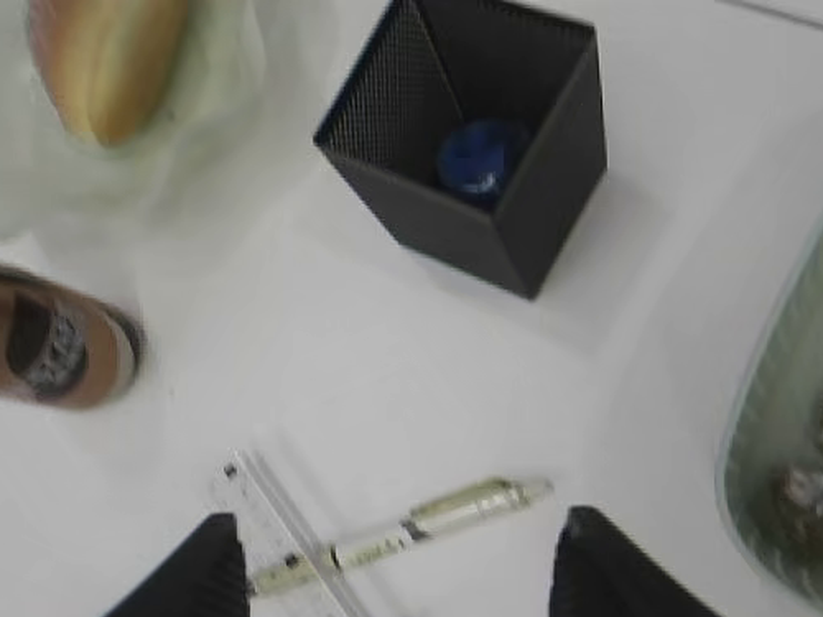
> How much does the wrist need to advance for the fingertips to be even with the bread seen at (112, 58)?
31.3 cm
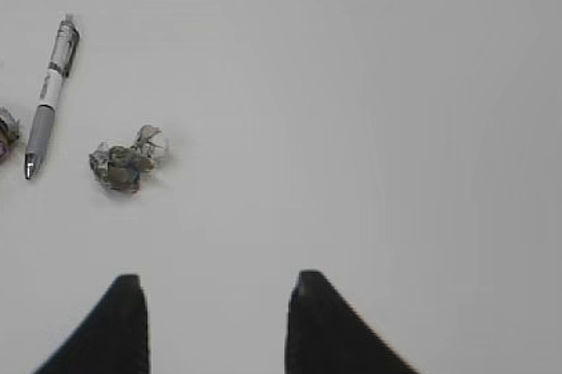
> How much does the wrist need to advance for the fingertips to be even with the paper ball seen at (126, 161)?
25.5 cm
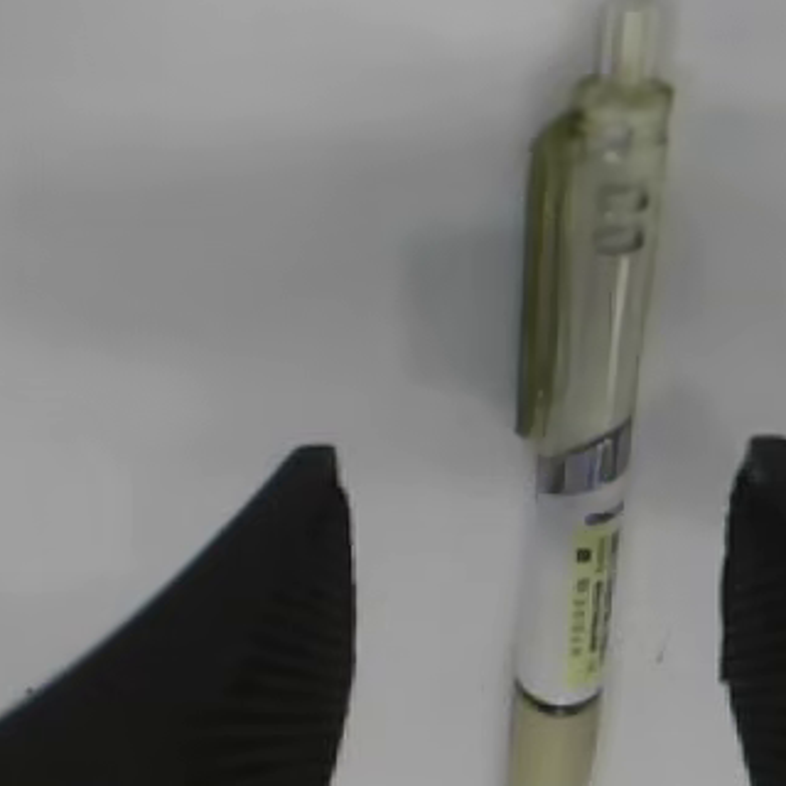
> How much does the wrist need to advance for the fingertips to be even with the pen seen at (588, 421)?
2.3 cm
